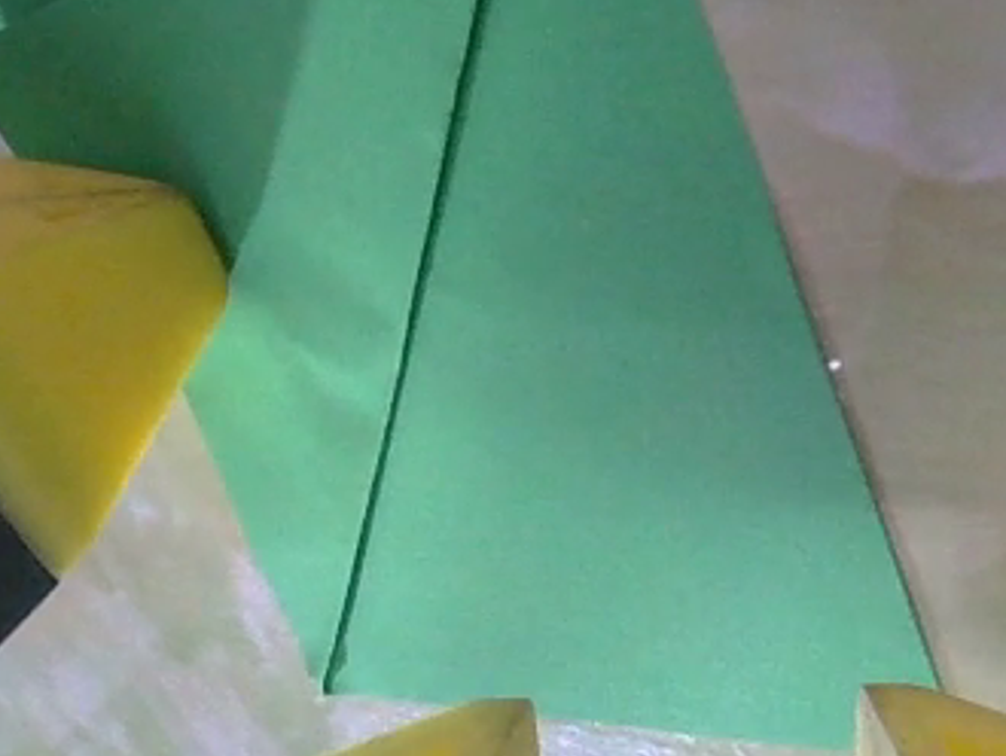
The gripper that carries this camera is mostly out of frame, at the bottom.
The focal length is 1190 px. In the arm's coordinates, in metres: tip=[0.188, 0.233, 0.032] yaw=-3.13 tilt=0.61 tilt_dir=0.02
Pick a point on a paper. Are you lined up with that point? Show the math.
Paper: at (605, 437)
Where the gripper would land if it went straight down: (829, 594)
Offset right in the picture ≈ -0.025 m
Offset up in the picture ≈ 0.009 m
Picture right, in the arm's axes = (cos(yaw), sin(yaw)) = (cos(-3.13), sin(-3.13)) = (-1.000, -0.012)
Picture up, in the arm's axes = (-sin(yaw), cos(yaw)) = (0.012, -1.000)
Move = offset right × picture right + offset up × picture up = -0.025 × (-1.000, -0.012) + 0.009 × (0.012, -1.000) = (0.025, -0.009) m
Goal = tip + move = (0.188, 0.233) + (0.025, -0.009) = (0.213, 0.224) m
Distance to move = √(0.025² + (-0.009)²) = 0.027 m
Lined up (within 0.02 m)? 0.027 ≥ 0.02, so no
